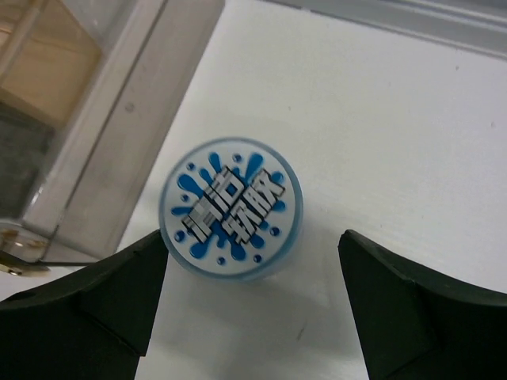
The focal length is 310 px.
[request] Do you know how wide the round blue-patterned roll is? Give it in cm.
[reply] 6.3cm
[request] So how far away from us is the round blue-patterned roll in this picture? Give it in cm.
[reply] 13.5cm
